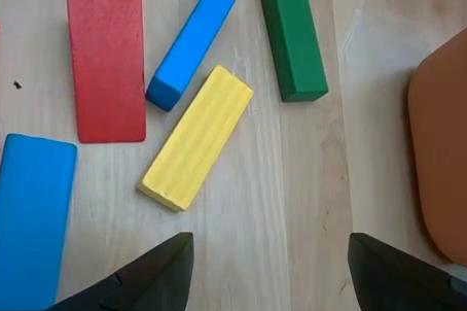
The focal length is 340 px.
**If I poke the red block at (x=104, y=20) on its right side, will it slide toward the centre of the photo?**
no

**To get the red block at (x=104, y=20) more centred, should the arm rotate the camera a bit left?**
yes

